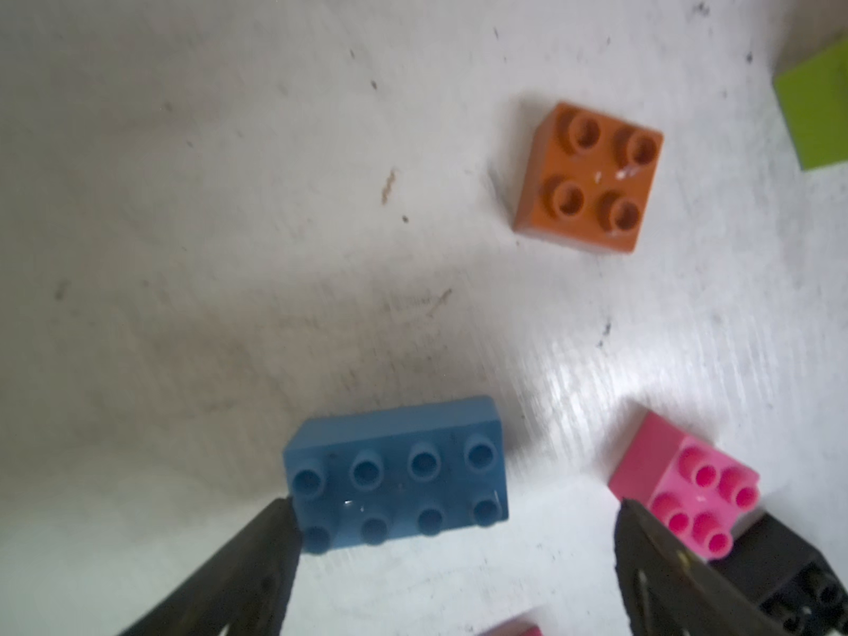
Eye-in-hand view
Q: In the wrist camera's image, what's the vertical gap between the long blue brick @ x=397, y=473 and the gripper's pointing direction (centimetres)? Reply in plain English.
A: Moving 0.6cm up aligns it.
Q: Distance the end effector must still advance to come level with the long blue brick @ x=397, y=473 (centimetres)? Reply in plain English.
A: Close to 0.9cm.
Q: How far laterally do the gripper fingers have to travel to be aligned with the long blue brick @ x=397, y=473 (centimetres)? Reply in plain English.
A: It comes to 1.6cm left.
